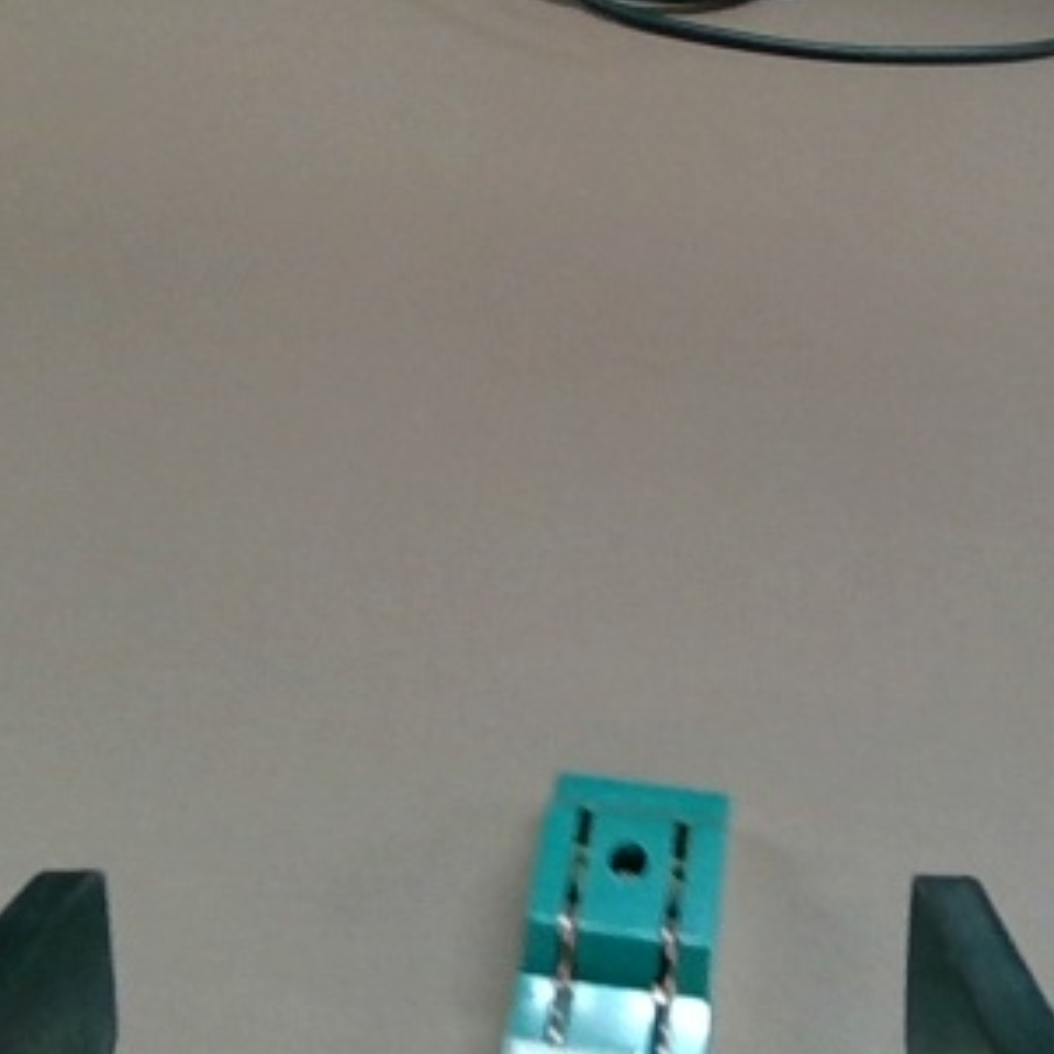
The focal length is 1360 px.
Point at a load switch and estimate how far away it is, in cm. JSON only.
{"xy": [614, 999], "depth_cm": 29.0}
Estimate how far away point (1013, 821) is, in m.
0.35
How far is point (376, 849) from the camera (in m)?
0.34
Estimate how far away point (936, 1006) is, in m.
0.14
